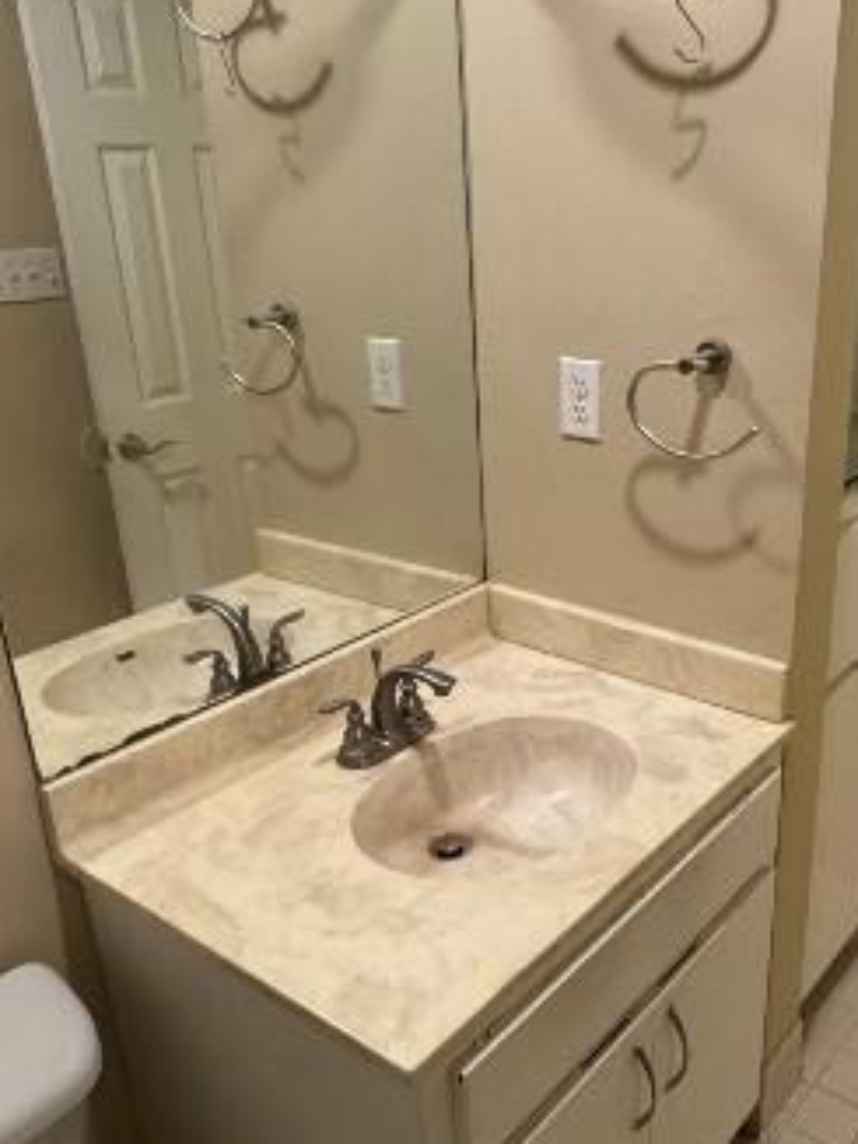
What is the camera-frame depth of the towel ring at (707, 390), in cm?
136.5
